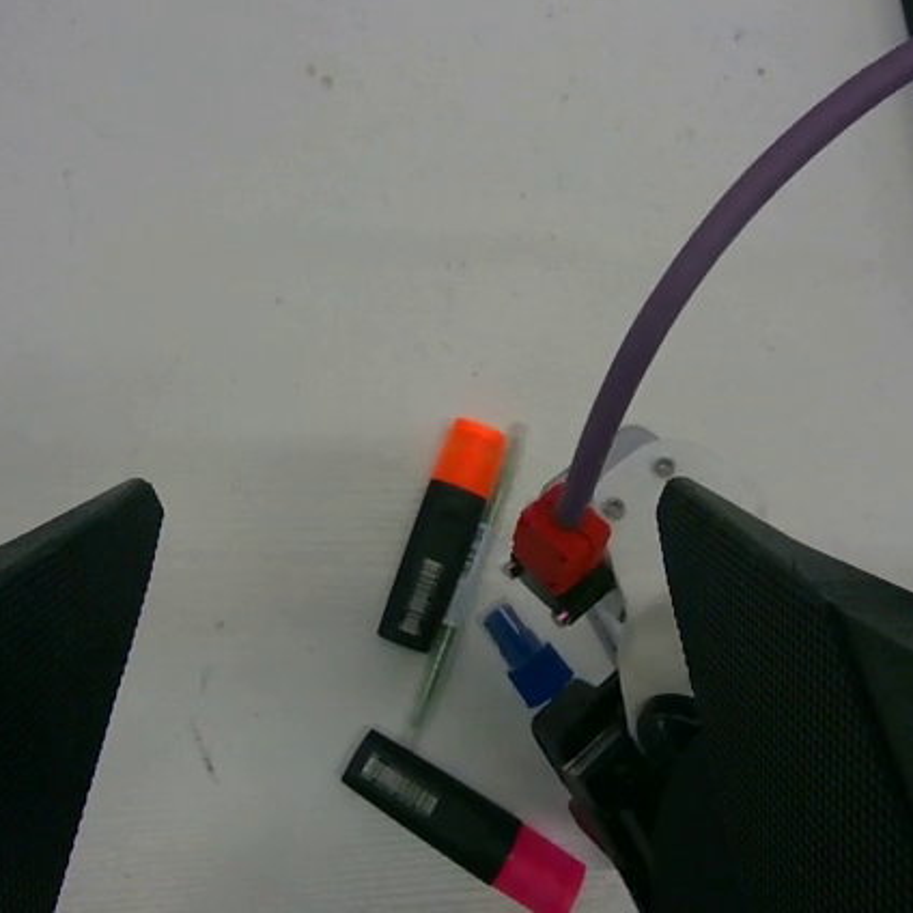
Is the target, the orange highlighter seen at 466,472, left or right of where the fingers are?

Right.

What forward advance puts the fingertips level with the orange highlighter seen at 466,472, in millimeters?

145 mm.

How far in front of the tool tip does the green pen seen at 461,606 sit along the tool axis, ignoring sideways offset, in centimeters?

9.7 cm.

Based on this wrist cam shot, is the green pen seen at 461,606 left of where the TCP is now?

Nope.

